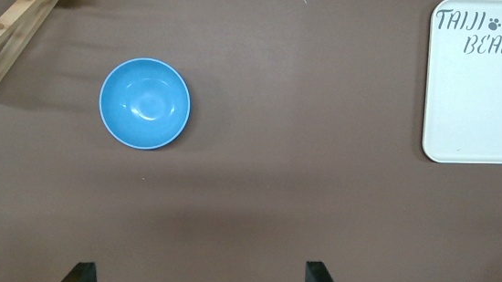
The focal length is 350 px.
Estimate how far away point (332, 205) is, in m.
0.59
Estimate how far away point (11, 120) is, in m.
0.58
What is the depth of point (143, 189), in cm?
58.8
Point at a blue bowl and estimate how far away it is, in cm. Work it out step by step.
Pixel: (143, 94)
Edges: (144, 57), (144, 149)
Size in pixels = 149 - 57 = 92 px
Actual size ≈ 13.8 cm
Depth = focal length × actual size / size in pixels = 350 × 13.8 / 92 = 52.5 cm
